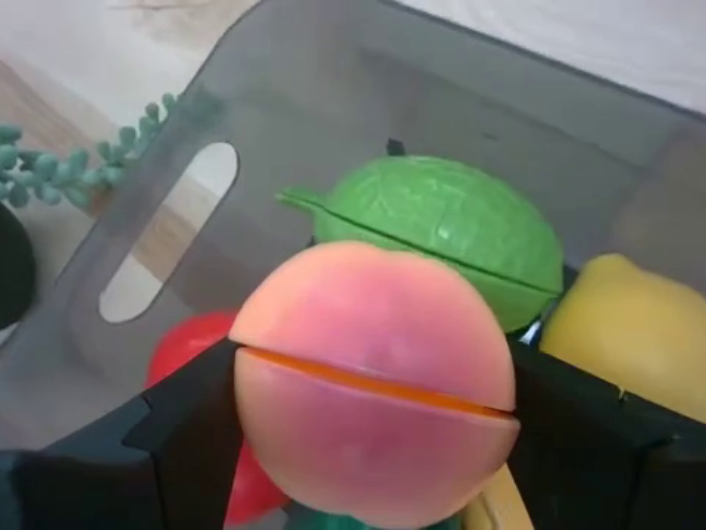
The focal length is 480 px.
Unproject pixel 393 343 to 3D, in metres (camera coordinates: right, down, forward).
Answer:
(0.006, 0.013, 0.079)

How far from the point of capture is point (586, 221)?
6.23 inches

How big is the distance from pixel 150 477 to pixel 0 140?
21.3 cm

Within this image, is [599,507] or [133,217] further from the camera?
[133,217]

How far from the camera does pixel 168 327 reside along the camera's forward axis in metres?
0.192

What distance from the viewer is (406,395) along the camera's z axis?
0.078 meters

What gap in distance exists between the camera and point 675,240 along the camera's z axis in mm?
150

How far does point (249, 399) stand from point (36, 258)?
0.194m

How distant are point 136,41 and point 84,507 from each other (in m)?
0.250

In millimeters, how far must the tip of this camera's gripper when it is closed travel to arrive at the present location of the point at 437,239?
33

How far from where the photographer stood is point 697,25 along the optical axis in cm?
16.3

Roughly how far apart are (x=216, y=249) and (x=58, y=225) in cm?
9.2

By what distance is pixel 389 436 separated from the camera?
77mm

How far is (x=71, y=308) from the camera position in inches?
8.19

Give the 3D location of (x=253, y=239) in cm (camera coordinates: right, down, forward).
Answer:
(-4.0, -1.0, 19.0)

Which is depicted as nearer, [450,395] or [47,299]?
[450,395]

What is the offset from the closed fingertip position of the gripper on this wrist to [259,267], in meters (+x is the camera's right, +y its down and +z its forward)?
(-0.040, -0.018, 0.077)

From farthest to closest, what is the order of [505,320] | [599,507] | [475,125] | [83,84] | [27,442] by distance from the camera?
1. [83,84]
2. [27,442]
3. [475,125]
4. [505,320]
5. [599,507]

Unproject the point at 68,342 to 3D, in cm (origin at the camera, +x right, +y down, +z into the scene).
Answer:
(-12.7, 3.4, 20.4)

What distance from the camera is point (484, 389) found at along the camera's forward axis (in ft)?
0.268

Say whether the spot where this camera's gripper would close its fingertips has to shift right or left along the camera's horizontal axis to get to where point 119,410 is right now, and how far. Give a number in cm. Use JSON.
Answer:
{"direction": "left", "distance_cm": 3.6}

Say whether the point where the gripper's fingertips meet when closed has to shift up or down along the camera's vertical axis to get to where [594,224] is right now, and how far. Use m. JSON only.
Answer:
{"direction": "up", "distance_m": 0.032}

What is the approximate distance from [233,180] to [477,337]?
145mm

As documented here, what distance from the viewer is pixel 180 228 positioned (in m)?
0.201

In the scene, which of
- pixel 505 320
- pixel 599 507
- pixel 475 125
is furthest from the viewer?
pixel 475 125

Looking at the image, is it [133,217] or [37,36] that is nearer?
[133,217]

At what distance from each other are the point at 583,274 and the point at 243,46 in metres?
0.173
